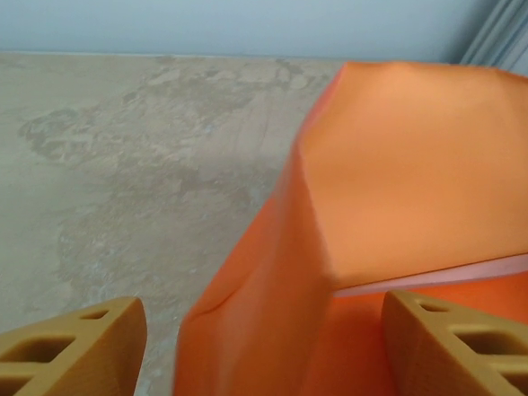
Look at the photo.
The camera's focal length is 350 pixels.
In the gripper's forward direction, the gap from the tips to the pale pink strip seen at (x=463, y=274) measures 14 mm.
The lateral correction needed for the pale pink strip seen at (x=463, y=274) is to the right.
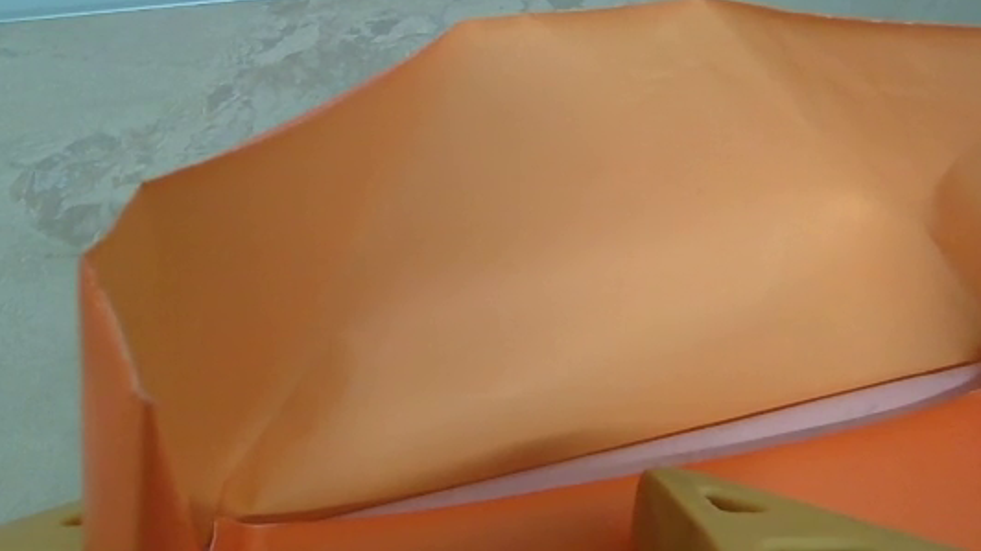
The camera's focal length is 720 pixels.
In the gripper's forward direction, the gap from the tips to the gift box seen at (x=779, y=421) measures 14 mm.
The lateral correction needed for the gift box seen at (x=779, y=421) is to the right.
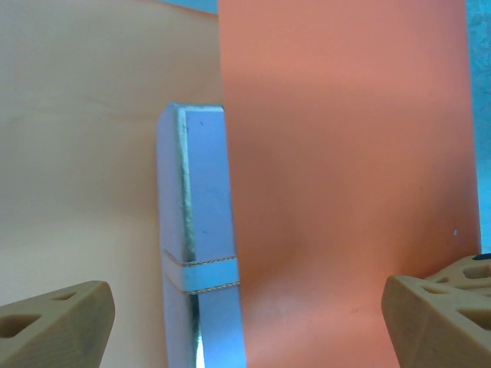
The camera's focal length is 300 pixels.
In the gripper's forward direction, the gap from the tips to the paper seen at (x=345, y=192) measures 38 mm.
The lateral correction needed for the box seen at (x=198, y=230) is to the left.
